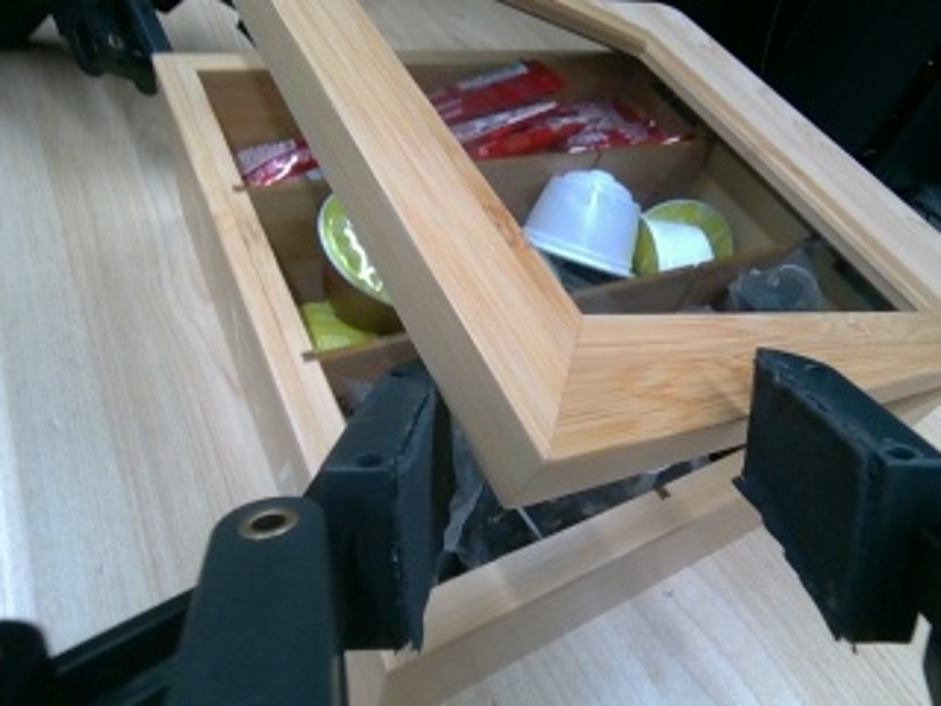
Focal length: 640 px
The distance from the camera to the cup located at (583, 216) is 9 in.
